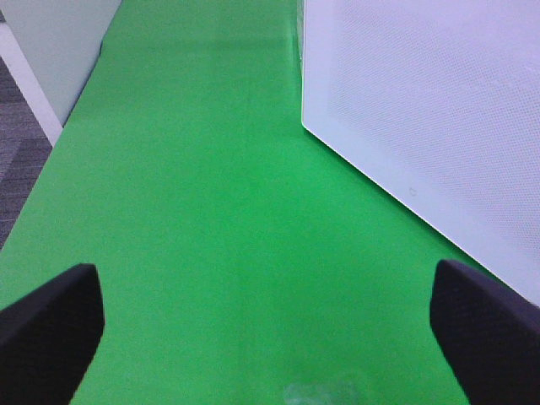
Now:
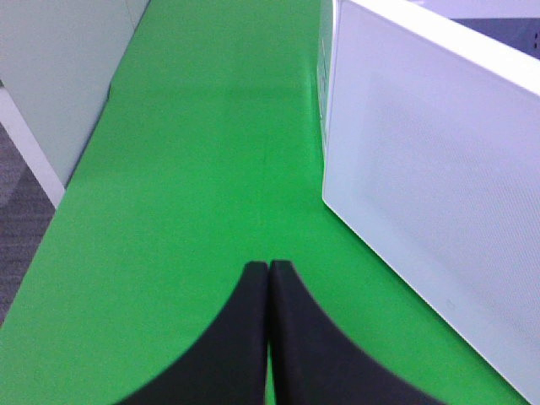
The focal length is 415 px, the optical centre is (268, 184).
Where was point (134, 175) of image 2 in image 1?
[128, 114]
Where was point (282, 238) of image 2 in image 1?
[265, 158]
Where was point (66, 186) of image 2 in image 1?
[63, 125]
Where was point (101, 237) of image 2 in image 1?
[99, 163]
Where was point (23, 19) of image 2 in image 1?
out of view
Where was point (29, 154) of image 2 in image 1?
[29, 92]
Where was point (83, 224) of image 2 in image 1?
[82, 153]
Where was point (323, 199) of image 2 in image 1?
[302, 124]
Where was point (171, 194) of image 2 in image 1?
[163, 127]
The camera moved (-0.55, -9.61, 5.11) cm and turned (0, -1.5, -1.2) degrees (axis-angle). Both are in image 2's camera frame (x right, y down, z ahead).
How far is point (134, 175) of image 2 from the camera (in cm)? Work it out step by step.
Same point in image 1: (128, 114)
Lens distortion: small
With the camera's turn undone = (128, 114) rotated by (0, 1.5, 1.2) degrees = (141, 112)
Parallax in y = 112 - 175 = -63 px
Pixels from centre = 112 - 184 = -72 px
Depth = (focal length * move down - pixels from centre * move ahead) / parallax = (415 * (-9.61) - (-72) * 5.11) / (-63) = (-3988.15 - (-367.92)) / (-63) = -3620.23 / (-63) = 57.5 cm
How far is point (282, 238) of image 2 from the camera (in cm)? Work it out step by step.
Same point in image 1: (265, 158)
Lens distortion: small
With the camera's turn undone = (265, 158) rotated by (0, 1.5, 1.2) degrees = (276, 158)
Parallax in y = 158 - 238 = -80 px
Pixels from centre = 158 - 184 = -26 px
Depth = (focal length * move down - pixels from centre * move ahead) / parallax = (415 * (-9.61) - (-26) * 5.11) / (-80) = (-3988.15 - (-132.86)) / (-80) = -3855.29 / (-80) = 48.2 cm
